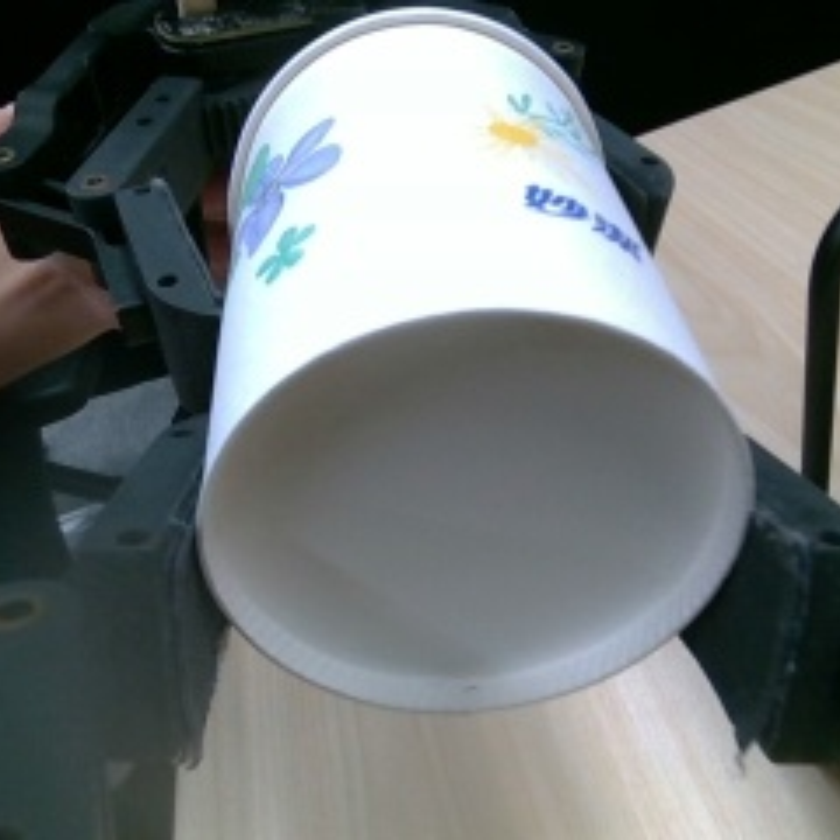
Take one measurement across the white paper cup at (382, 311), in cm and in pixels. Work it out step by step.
True span ≈ 7.9 cm
Edges: (273, 83), (563, 689)
Span in the image = √((563 - 273)² + (689 - 83)²) = 672 px
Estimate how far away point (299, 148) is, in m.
0.082
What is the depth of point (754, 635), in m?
0.073
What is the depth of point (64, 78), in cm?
15.2
